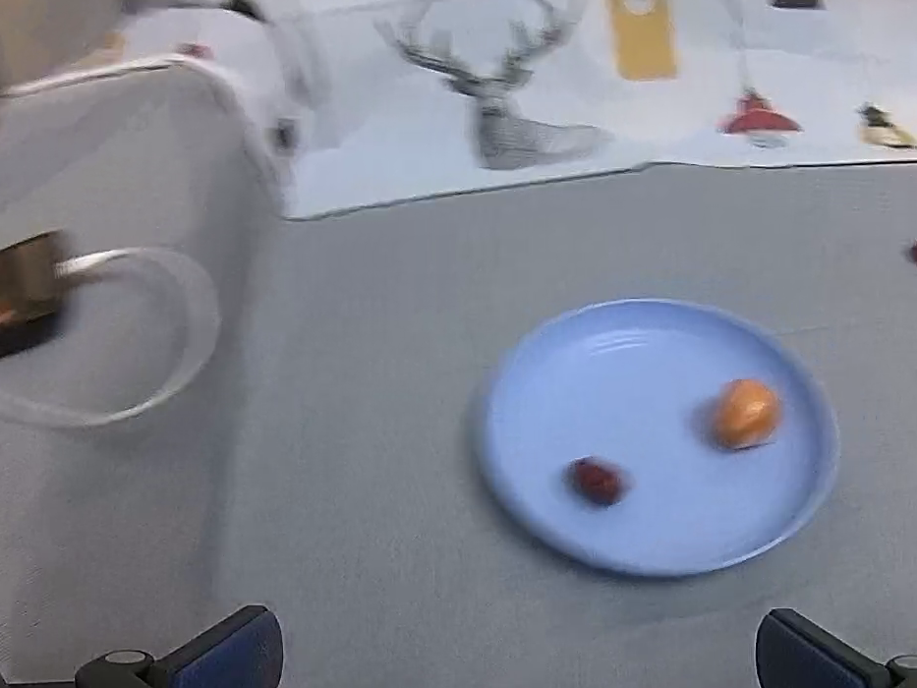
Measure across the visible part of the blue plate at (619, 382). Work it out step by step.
True span ≈ 19.9 cm
Opposite edges: (484, 409), (836, 468)
Apparent span = √((836 - 484)² + (468 - 409)²) = 357 px
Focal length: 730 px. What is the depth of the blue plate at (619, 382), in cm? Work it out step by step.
Depth = focal length · true span / apparent span = 730 · 19.9 / 357 = 40.7 cm
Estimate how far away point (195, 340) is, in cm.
34.7
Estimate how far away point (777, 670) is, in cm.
12.6
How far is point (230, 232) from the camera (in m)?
0.45
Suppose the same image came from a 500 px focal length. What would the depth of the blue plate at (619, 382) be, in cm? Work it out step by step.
Depth = focal length · true span / apparent span = 500 · 19.9 / 357 = 27.9 cm
